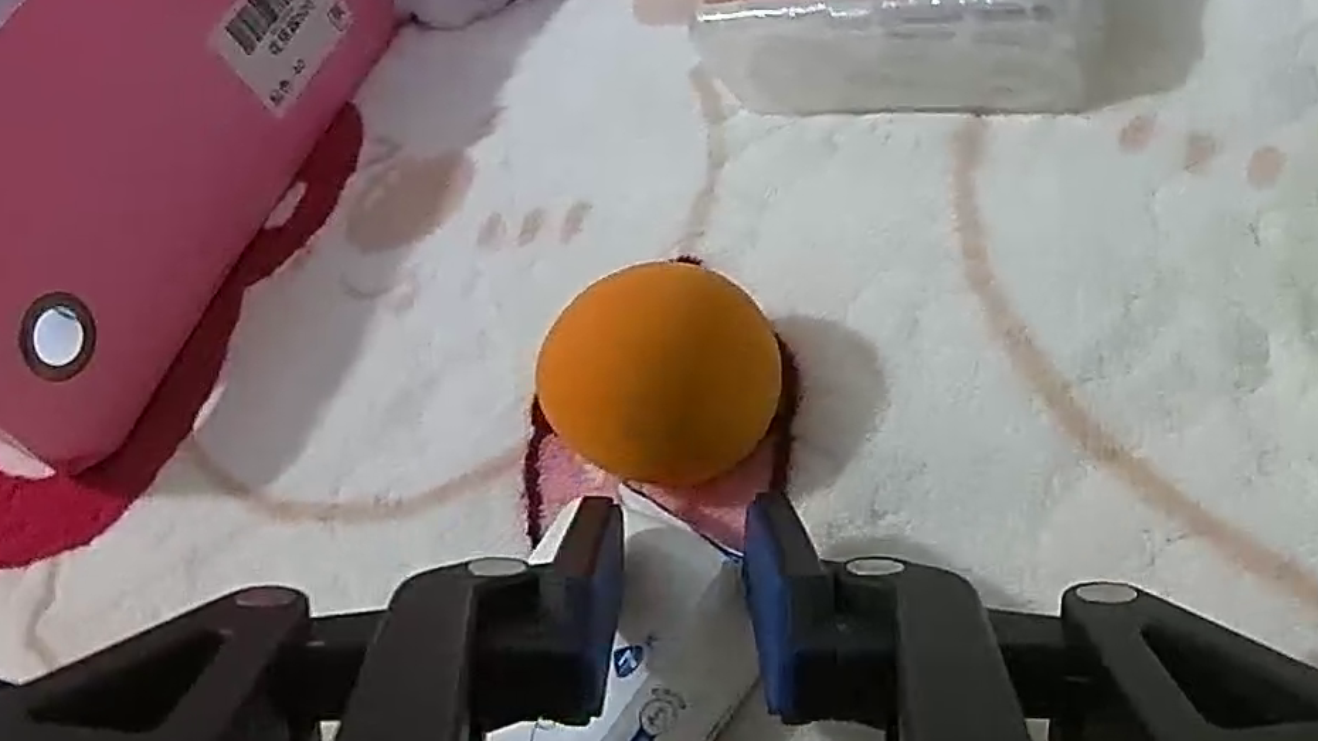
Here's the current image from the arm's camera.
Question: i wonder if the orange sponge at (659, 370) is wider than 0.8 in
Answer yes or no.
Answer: Yes.

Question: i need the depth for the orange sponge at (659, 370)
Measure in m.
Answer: Roughly 0.173 m.

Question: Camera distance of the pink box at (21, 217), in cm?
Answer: Roughly 25.7 cm.

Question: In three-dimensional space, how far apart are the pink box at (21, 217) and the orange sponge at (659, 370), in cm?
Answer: Roughly 20.4 cm.

